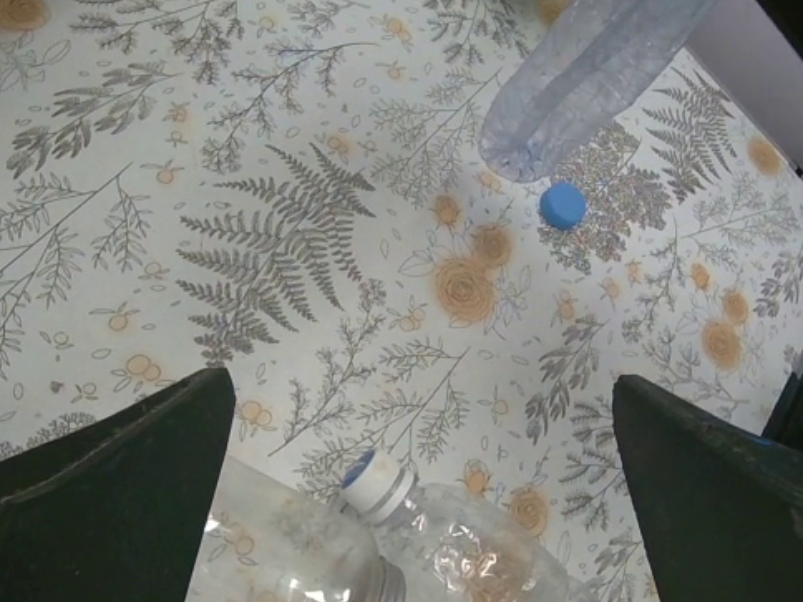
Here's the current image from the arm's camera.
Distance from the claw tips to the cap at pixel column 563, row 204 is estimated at 33.9 cm.
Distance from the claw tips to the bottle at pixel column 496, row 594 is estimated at 25.3 cm.
